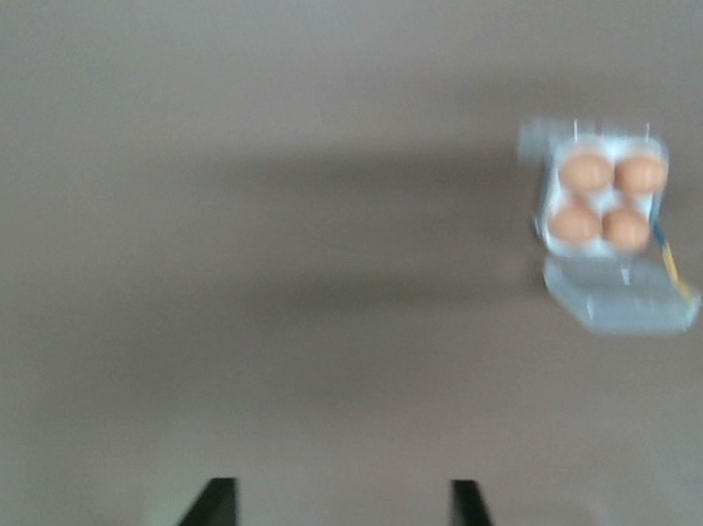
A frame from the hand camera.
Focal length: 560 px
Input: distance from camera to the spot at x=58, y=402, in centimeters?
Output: Looks like 55.2 centimeters.
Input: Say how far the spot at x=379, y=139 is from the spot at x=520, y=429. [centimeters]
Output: About 36.1 centimeters apart.
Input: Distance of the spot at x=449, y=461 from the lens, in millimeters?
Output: The camera is 622 millimeters from the spot at x=449, y=461.
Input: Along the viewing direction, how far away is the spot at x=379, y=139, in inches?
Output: 18.8 inches, roughly.
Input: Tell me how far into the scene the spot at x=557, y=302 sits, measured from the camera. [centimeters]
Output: Estimated at 55.3 centimeters.
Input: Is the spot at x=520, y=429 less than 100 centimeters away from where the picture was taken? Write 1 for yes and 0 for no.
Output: 1
